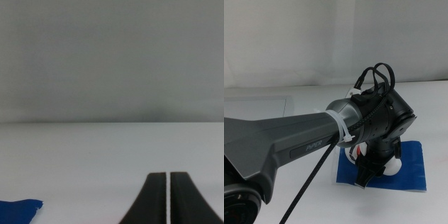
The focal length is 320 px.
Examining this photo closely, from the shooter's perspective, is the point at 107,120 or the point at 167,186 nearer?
the point at 167,186

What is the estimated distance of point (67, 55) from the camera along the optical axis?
56.6cm

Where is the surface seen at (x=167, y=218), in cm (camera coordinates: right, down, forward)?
(3.2, 6.1, 18.3)

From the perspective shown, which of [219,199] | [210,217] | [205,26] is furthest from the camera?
[205,26]

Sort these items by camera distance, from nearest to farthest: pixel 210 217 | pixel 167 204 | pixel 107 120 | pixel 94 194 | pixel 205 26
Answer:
1. pixel 210 217
2. pixel 167 204
3. pixel 94 194
4. pixel 205 26
5. pixel 107 120

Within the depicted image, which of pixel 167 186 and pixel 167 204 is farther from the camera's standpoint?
pixel 167 186

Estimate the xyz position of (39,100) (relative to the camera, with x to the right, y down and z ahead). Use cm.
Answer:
(-12.9, -2.1, 60.8)

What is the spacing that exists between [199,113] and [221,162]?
16.2 centimetres

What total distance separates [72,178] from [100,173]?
3.9 centimetres

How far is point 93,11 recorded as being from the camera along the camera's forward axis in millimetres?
531

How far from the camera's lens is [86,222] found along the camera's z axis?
37.5cm

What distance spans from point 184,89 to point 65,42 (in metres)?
0.224

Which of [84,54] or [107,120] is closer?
[84,54]

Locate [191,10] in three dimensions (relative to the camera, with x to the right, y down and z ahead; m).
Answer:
(0.131, -0.168, 0.516)

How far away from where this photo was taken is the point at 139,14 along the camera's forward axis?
0.526 metres

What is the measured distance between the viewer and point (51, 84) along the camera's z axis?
592 millimetres

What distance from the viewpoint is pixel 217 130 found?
543 millimetres

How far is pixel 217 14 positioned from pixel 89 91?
0.851 ft

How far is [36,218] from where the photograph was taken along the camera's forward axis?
1.265 feet

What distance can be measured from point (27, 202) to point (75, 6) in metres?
0.308

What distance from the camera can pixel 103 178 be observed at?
1.461 ft

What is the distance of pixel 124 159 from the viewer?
19.03 inches

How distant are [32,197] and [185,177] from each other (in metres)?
0.350
